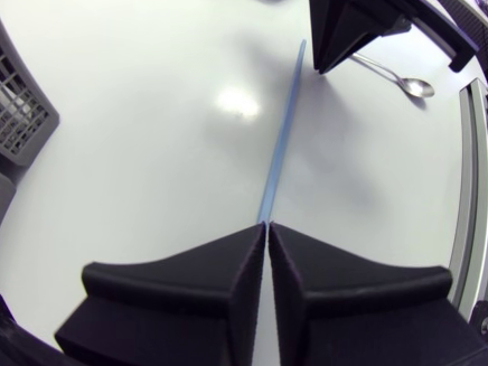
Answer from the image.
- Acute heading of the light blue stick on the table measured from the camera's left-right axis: 75 deg
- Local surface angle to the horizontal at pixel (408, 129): 0 deg
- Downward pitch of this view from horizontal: 72 deg
